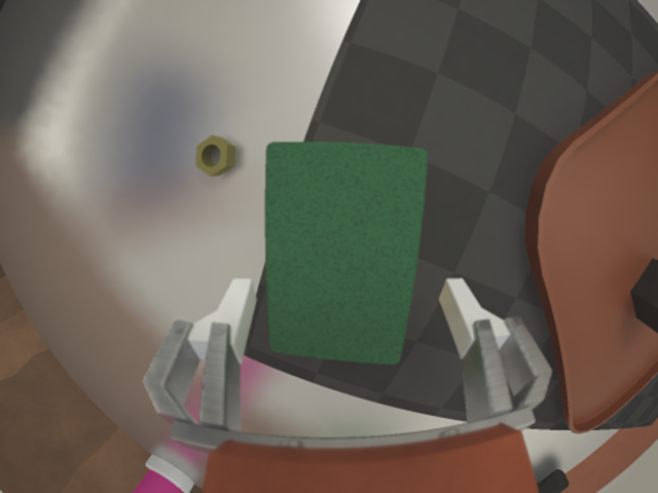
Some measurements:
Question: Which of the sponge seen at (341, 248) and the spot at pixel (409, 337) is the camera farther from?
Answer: spot at pixel (409, 337)

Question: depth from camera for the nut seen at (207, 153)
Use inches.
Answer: 5.4

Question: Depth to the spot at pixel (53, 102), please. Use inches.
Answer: 5.7

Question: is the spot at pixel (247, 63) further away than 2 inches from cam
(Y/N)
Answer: Y

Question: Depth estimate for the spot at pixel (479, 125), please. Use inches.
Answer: 4.6

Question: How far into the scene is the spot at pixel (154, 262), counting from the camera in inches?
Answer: 6.5

